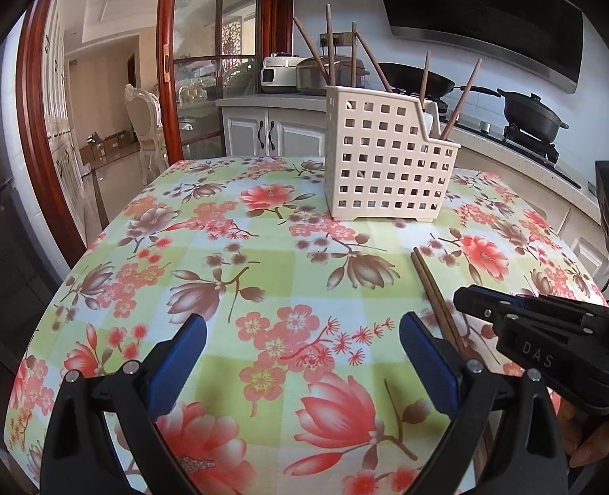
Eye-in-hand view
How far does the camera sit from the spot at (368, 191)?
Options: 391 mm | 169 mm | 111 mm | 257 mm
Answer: 257 mm
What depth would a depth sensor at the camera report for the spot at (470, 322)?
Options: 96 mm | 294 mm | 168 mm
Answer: 168 mm
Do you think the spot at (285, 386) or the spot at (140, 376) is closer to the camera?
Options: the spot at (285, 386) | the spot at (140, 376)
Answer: the spot at (140, 376)
